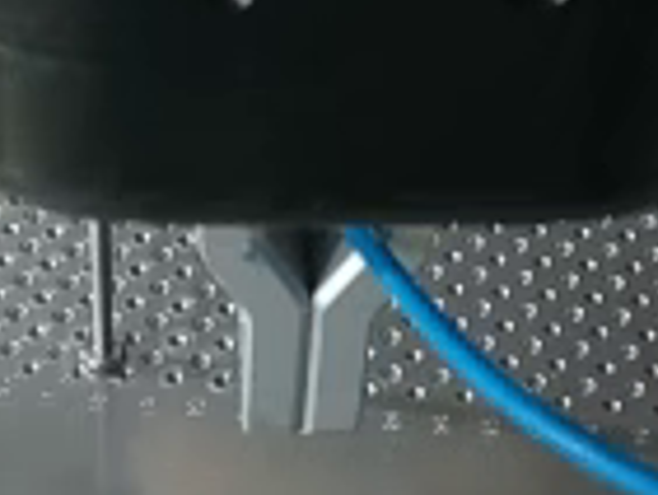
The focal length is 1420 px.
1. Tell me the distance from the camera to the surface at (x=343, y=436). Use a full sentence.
From the lens, the surface at (x=343, y=436) is about 56.9 centimeters away.
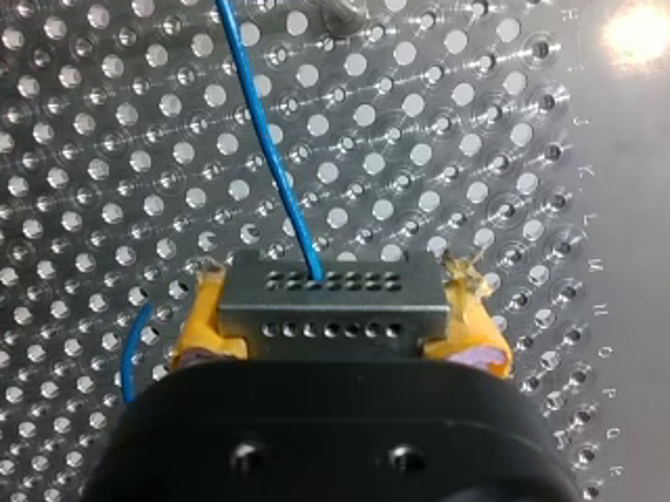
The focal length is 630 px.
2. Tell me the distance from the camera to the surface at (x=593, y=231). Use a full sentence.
From the lens, the surface at (x=593, y=231) is about 26.4 centimeters away.
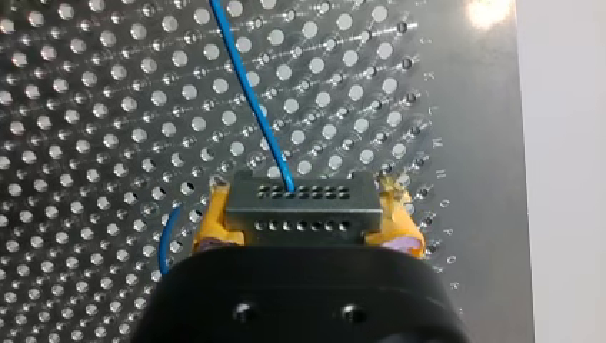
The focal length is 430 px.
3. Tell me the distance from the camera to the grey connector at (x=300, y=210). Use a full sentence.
From the lens, the grey connector at (x=300, y=210) is about 11.8 centimeters away.
